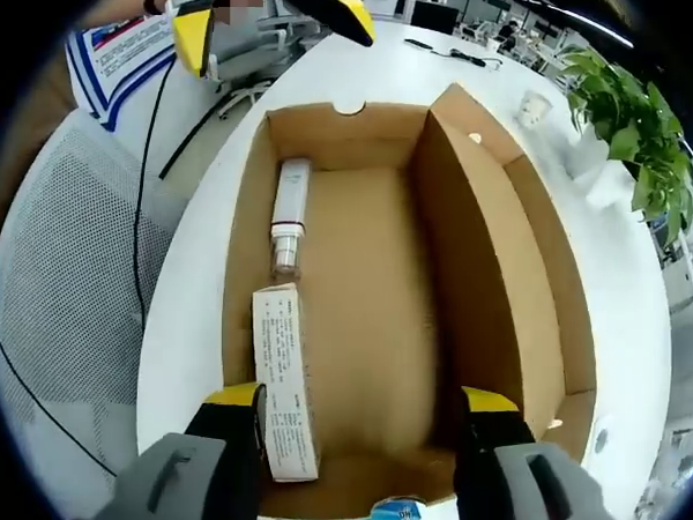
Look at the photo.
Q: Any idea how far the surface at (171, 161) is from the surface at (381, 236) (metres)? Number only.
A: 1.906
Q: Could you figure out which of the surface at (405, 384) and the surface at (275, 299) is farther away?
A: surface at (405, 384)
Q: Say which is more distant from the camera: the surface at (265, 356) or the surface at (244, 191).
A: surface at (244, 191)
